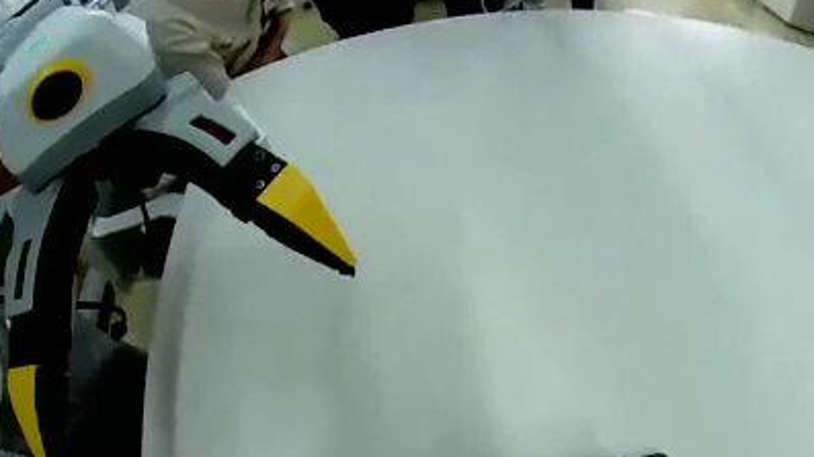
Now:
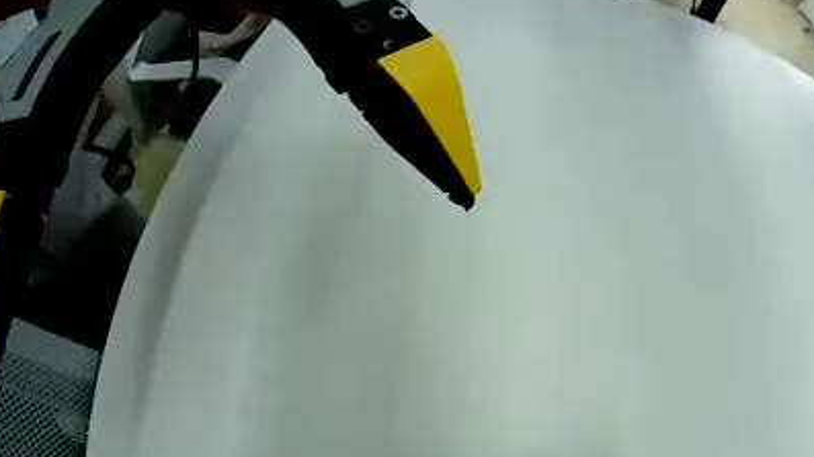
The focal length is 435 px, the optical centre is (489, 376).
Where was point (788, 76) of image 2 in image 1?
[671, 31]
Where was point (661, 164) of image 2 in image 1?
[564, 161]
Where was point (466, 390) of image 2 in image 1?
[441, 416]
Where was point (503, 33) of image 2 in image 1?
[394, 97]
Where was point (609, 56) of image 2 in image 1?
[494, 81]
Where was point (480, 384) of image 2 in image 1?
[452, 407]
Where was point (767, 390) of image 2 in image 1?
[730, 327]
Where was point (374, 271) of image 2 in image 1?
[338, 341]
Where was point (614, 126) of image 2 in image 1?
[512, 143]
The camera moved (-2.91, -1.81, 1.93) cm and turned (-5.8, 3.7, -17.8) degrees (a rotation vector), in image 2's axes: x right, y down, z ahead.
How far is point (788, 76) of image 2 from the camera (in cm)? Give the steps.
Match in image 1: (671, 31)
Lens distortion: too large to triangulate
Estimated depth ≈ 32.0 cm
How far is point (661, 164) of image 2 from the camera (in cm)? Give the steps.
Match in image 1: (564, 161)
Lens distortion: too large to triangulate
Estimated depth ≈ 24.5 cm
